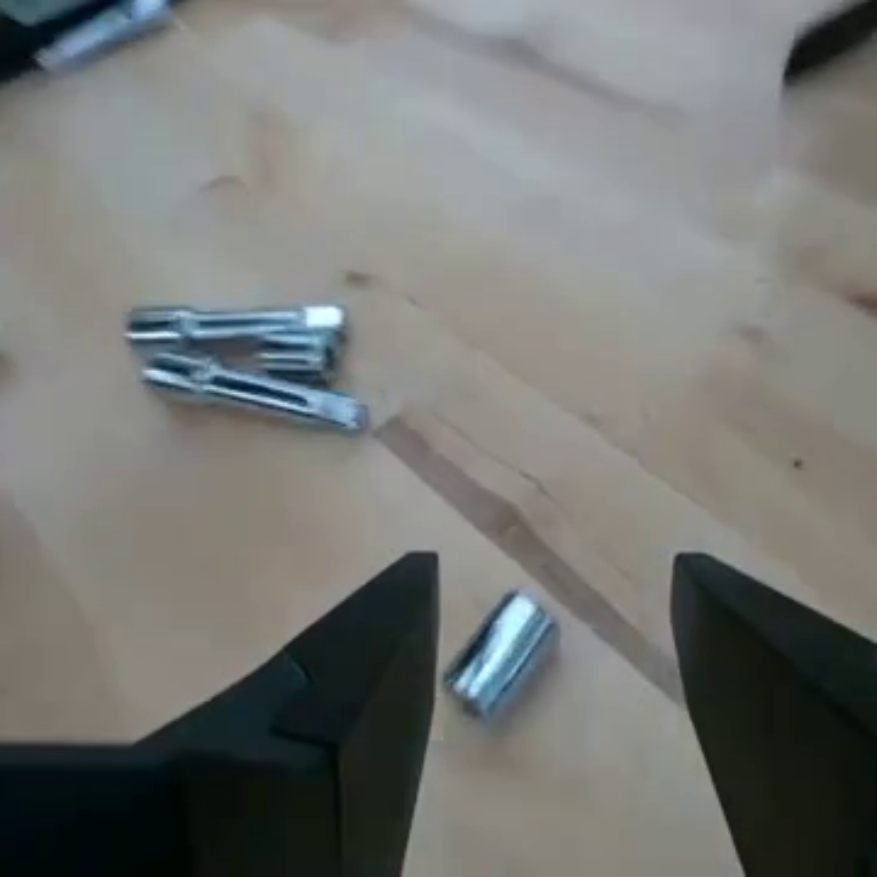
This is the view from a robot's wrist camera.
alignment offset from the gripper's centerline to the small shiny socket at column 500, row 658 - Left: 0.8 cm, then down: 4.9 cm
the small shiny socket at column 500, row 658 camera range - 17.3 cm
